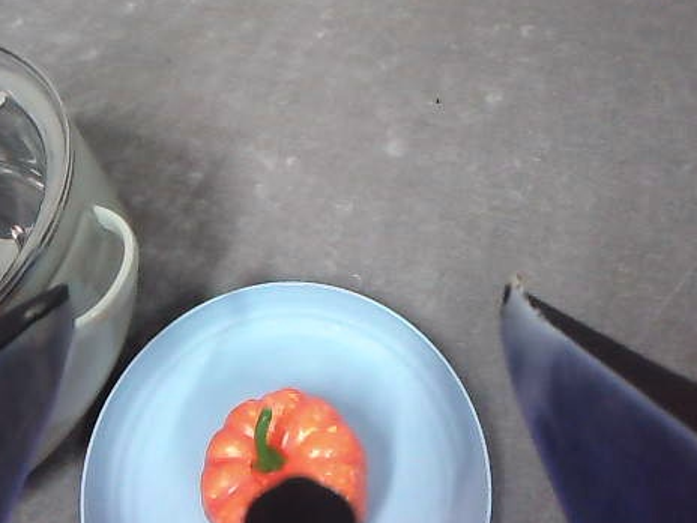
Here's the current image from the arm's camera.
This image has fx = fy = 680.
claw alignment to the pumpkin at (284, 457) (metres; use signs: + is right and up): 0.00, -0.16
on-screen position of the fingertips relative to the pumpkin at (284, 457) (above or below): above
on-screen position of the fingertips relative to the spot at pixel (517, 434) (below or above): above
